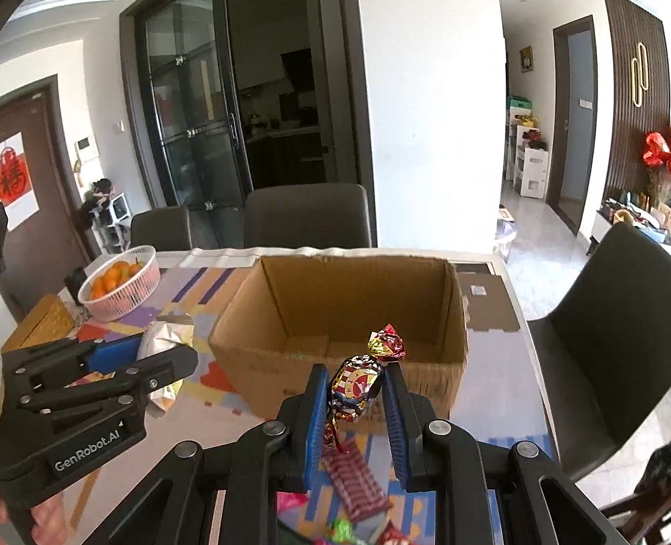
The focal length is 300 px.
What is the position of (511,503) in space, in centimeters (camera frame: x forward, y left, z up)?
(4.6, -4.3, -5.6)

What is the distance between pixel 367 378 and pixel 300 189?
2.425 feet

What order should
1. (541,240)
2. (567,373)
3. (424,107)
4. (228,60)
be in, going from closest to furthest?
(567,373) → (424,107) → (228,60) → (541,240)

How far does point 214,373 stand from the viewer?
0.409 m

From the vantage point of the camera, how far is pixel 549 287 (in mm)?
1545

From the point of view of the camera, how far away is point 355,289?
359 mm

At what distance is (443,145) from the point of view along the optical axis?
1.150 m

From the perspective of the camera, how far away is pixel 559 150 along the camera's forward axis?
2351 millimetres

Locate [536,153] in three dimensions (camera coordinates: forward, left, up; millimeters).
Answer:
(2542, -2193, 1376)

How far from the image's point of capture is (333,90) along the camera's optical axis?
51.24 inches

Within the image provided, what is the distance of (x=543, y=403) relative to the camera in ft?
0.923

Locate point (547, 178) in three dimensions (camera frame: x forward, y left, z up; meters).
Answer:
(2.625, -2.388, 1.129)

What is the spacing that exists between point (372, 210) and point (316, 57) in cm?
90.2

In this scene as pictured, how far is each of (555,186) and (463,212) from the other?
2.379 m

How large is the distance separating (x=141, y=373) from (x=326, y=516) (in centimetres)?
24.6

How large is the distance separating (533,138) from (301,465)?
378.9 cm

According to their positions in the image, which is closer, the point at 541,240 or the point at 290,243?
the point at 290,243

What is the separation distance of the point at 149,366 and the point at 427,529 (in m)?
0.284

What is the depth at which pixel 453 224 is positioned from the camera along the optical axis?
134.3cm

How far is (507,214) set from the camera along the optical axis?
188.4 centimetres

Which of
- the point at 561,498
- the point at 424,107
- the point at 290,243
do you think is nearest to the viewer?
the point at 561,498

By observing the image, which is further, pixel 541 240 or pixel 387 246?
pixel 541 240

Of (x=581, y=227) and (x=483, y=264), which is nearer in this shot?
(x=483, y=264)
